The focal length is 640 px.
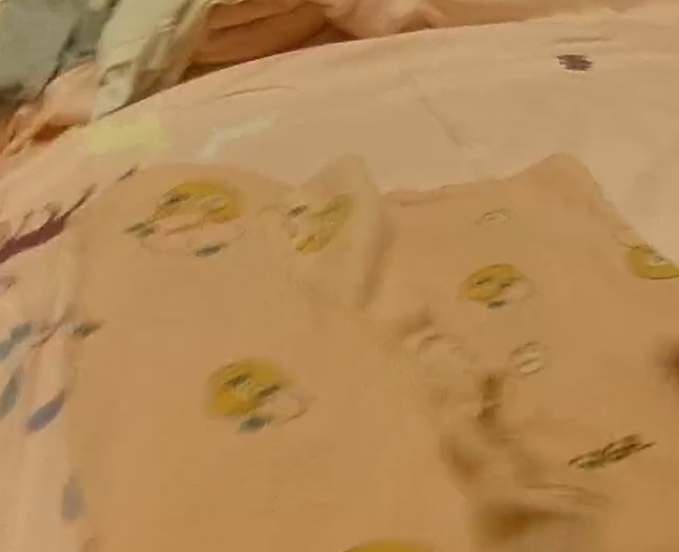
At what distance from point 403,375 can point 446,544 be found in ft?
0.21

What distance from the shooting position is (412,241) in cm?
27.4

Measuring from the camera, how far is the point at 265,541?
166 mm

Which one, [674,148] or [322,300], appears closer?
[322,300]

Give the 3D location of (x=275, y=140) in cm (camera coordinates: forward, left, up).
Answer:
(42.7, 4.5, 9.2)

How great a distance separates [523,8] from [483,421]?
529 millimetres

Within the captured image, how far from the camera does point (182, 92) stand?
1.681 feet

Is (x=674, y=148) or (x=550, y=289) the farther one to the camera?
(x=674, y=148)

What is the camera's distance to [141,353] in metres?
0.25

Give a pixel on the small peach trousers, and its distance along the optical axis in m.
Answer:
(398, 385), 0.200 m

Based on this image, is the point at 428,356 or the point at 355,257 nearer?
the point at 428,356

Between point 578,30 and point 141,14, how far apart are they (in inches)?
15.47

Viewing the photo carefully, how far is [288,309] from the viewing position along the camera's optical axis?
0.805 feet

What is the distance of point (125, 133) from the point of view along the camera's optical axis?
489 millimetres

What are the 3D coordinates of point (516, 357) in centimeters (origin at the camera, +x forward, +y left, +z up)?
(20.5, -5.8, -2.7)

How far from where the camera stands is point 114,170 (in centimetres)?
45.3

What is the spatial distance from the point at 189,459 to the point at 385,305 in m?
0.09

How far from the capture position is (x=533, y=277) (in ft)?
0.77
